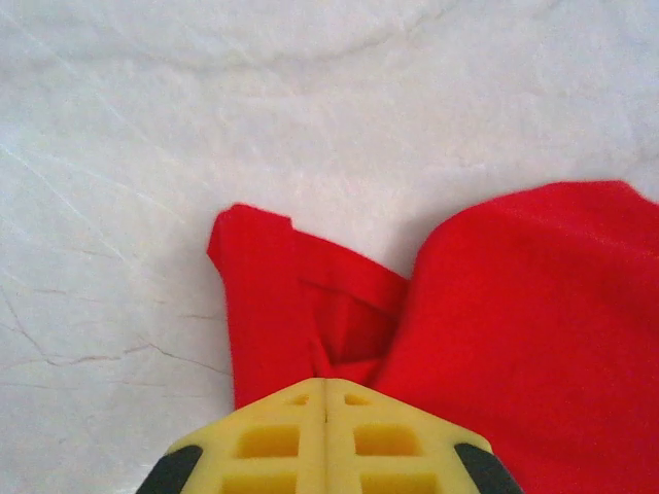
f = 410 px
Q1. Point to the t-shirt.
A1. column 515, row 329

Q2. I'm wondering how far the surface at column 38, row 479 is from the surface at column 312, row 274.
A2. approx. 128 mm

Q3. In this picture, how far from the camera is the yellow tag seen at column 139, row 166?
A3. can't see any yellow tag

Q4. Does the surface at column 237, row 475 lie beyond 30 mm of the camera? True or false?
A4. true

